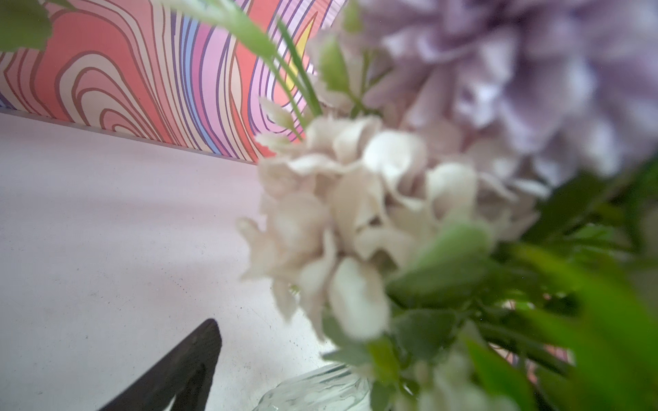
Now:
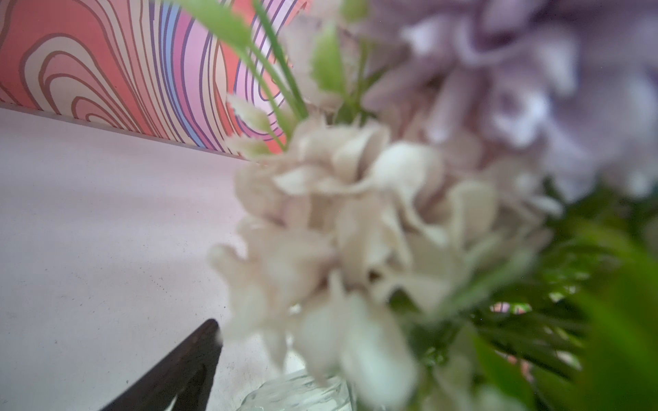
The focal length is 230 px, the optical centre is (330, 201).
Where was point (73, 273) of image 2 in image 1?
[101, 273]
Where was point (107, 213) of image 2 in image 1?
[131, 217]
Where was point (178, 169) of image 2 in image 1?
[195, 175]
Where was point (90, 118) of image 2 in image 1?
[116, 128]
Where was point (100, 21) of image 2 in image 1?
[127, 38]
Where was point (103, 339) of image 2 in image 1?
[129, 336]
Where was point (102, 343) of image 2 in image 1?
[128, 339]
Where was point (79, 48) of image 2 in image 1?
[107, 64]
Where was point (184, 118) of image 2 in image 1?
[201, 126]
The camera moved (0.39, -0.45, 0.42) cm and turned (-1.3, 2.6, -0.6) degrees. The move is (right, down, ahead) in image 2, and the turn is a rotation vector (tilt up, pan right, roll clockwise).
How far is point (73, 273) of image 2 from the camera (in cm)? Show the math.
Match in image 1: (101, 273)
Lens distortion: small
Without the rotation = (101, 273) rotated by (1.3, -2.6, 0.6) degrees = (80, 268)
Parallax in x = 80 - 73 = 7 px, too small to triangulate
Estimated depth: about 24.2 cm
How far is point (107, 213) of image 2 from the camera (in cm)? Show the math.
Match in image 1: (131, 217)
Lens distortion: small
Without the rotation = (131, 217) rotated by (1.3, -2.6, 0.6) degrees = (112, 210)
Parallax in x = 112 - 107 = 5 px, too small to triangulate
Estimated depth: about 30.0 cm
